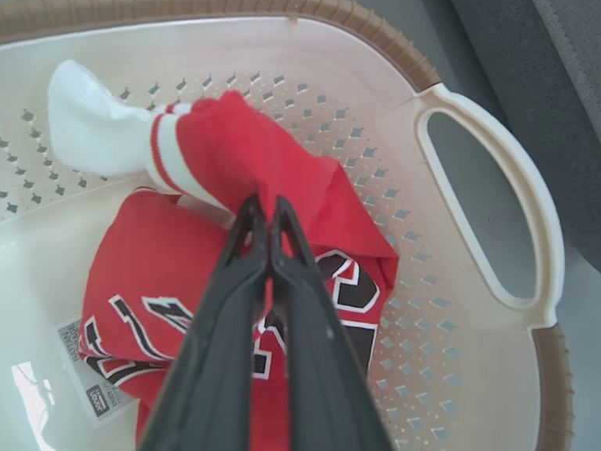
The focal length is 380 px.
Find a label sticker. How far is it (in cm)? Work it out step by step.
Position in the image: (107, 401)
Endpoints: (57, 327), (116, 416)
Size in the image = sqrt((116 - 57)^2 + (416 - 327)^2) = 107 px
Physical size ≈ 6.6 cm
Depth = focal length * physical size / size in the image = 380 * 6.6 / 107 = 23.4 cm
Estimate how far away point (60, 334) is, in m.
0.229
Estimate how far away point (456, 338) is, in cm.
20.6
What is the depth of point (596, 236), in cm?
31.3
